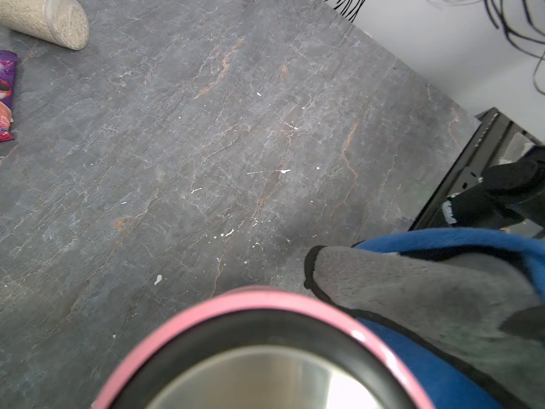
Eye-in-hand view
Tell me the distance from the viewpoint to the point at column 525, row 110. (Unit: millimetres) About 497 millimetres
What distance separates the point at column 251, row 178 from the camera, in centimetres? About 33.8 centimetres
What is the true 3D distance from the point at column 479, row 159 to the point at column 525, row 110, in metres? About 0.164 metres
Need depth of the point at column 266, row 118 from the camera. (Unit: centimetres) About 38.9 centimetres
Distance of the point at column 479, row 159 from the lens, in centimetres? About 45.2 centimetres
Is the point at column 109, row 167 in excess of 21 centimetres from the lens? Yes
